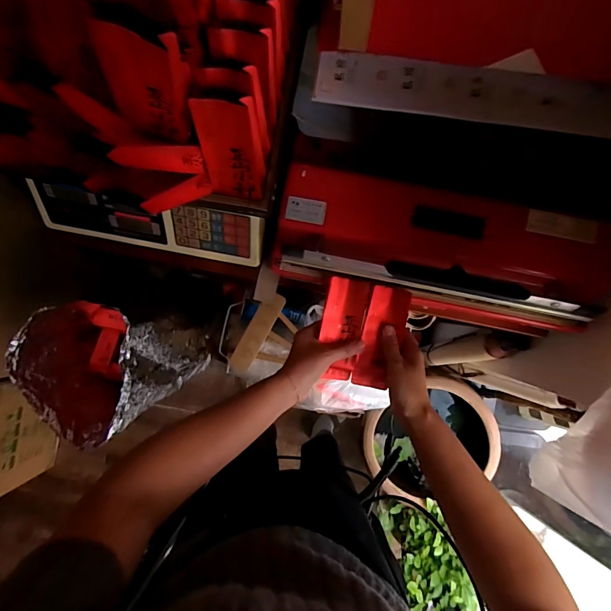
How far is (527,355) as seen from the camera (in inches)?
25.64

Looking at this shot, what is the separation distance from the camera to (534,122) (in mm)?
403

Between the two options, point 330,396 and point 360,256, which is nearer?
point 360,256

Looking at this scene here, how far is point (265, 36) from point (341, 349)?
13.44 inches

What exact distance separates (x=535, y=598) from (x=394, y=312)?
12.05 inches

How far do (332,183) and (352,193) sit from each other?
29 millimetres

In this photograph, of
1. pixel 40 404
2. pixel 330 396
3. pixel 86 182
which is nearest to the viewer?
pixel 86 182

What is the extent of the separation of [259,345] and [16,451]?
0.946m

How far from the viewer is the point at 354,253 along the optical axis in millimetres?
499

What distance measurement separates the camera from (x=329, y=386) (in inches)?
29.13

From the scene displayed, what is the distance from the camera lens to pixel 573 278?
48.0cm

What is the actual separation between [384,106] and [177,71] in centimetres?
22.7

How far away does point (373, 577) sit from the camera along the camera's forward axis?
0.378 m

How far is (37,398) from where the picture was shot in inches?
35.61

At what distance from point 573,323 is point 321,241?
0.343 m

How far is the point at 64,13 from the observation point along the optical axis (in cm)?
25.6

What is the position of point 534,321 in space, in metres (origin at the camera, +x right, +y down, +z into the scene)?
(0.310, 0.021, 0.505)

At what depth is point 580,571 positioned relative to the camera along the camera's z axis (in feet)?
4.922

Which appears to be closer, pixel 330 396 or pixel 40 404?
pixel 330 396

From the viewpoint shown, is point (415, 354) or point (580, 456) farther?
point (415, 354)

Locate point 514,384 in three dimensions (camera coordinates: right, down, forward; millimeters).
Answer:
(463, 176, 829)

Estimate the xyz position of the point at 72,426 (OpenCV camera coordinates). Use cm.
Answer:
(-57.8, 29.9, 92.6)

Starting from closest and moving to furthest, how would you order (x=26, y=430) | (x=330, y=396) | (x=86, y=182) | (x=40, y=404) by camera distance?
(x=86, y=182), (x=330, y=396), (x=40, y=404), (x=26, y=430)
